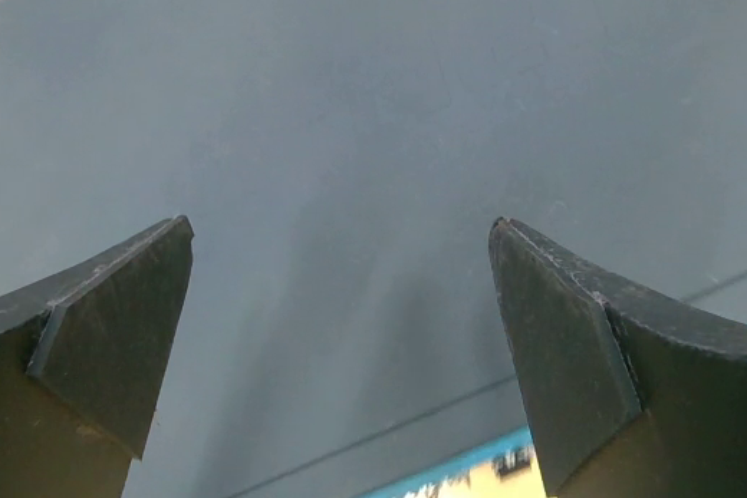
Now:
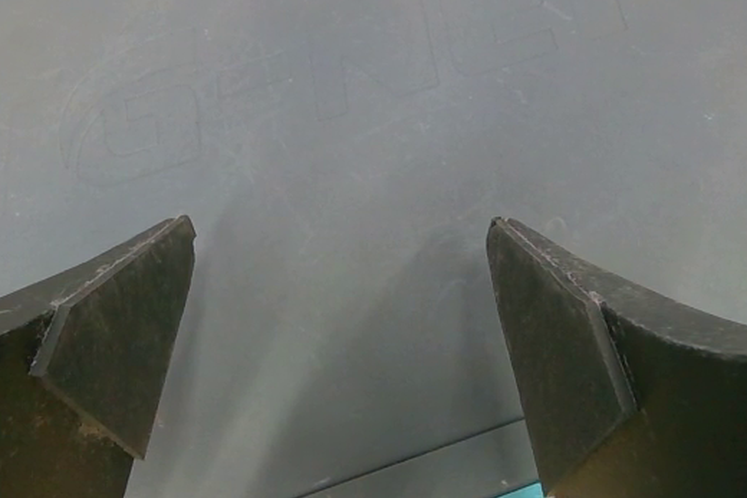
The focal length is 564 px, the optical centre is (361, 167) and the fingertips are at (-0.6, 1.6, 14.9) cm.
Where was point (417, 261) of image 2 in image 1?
[443, 249]
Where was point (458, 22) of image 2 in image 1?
[463, 48]
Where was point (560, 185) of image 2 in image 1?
[560, 174]
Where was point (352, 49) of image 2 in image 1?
[377, 82]
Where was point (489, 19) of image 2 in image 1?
[488, 42]
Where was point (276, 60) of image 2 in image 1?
[315, 99]
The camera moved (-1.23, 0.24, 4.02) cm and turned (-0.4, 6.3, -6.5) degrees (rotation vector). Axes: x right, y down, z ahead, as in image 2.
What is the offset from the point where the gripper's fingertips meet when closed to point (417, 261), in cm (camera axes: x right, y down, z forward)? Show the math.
Same point in image 1: (443, 249)
Lens distortion: small
Without the rotation = (443, 249) rotated by (0.4, -6.3, 6.5) degrees = (371, 249)
Shift in x = 371 − 417 = -46 px
Pixels from centre = 371 − 361 = 10 px
Depth = (focal length × move right − pixels from centre × move ahead) ÷ shift = (564 × (-1.23) − 10 × 4.02) ÷ (-46) = (-693.72 − 40.2) ÷ (-46) = -733.92 ÷ (-46) = 16.0 cm
Right of the camera = (x − centre x) × depth ÷ focal length = (417 − 361) × 16.0 ÷ 564 = 1.6 cm
Down from the camera = (y − centre y) × depth ÷ focal length = (261 − 167) × 16.0 ÷ 564 = 2.7 cm
Offset = (right, down, depth) − fingertips = (1.6, 2.7, 16.0) − (-0.6, 1.6, 14.9) = (2.2, 1.1, 1.1) cm
Between the fingers? maybe
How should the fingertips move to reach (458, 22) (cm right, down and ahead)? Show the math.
Same point in image 1: (463, 48)
Lens distortion: small
Without the rotation = (463, 48) rotated by (0.4, -6.3, 6.5) degrees = (413, 54)
Shift in x = 413 − 458 = -45 px
Pixels from centre = 413 − 361 = 52 px
Depth = (focal length × move right − pixels from centre × move ahead) ÷ shift = (564 × (-1.23) − 52 × 4.02) ÷ (-45) = (-693.72 − 209.04) ÷ (-45) = -902.76 ÷ (-45) = 20.1 cm
Right of the camera = (x − centre x) × depth ÷ focal length = (458 − 361) × 20.1 ÷ 564 = 3.5 cm
Down from the camera = (y − centre y) × depth ÷ focal length = (22 − 167) × 20.1 ÷ 564 = -5.2 cm
Offset = (right, down, depth) − fingertips = (3.5, -5.2, 20.1) − (-0.6, 1.6, 14.9) = (4.1, -6.8, 5.2) cm
Between the fingers? no
